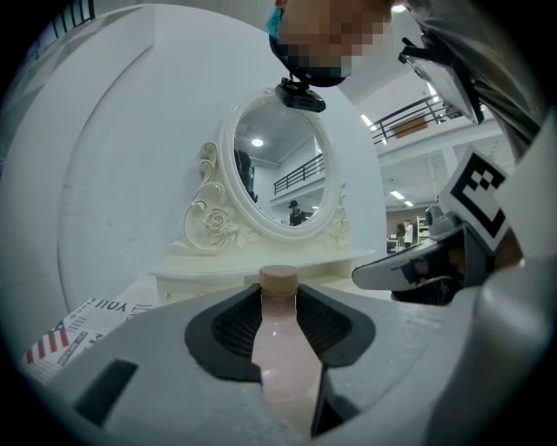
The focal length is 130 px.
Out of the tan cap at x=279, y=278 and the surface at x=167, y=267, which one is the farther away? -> The surface at x=167, y=267
